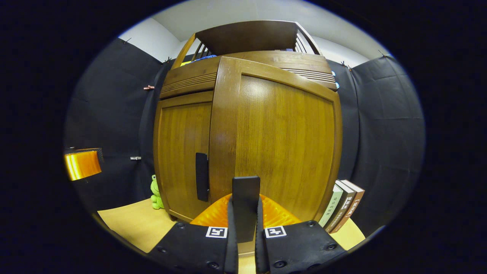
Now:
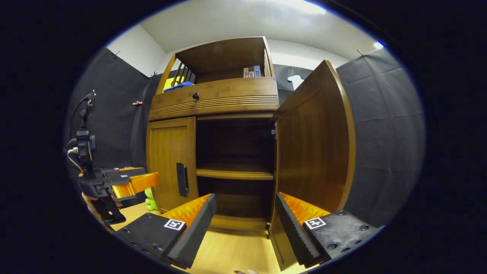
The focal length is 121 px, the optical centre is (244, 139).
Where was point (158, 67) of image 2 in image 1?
[172, 54]
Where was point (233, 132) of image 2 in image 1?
hidden
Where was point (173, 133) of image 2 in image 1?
[193, 112]
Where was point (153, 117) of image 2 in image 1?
[166, 93]
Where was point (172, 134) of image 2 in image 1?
[191, 113]
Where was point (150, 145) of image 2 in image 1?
[159, 130]
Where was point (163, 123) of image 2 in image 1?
[179, 100]
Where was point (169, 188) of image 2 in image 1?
[181, 186]
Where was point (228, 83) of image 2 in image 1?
[272, 54]
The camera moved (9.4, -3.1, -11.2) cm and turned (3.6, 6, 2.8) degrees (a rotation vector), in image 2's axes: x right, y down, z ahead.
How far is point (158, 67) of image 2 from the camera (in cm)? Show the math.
In image 1: (172, 54)
Lens distortion: too large to triangulate
Depth by eye ≈ 106.2 cm
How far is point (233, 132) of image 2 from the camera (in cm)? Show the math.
In image 1: hidden, so can't triangulate
Depth by eye ≈ 71.8 cm
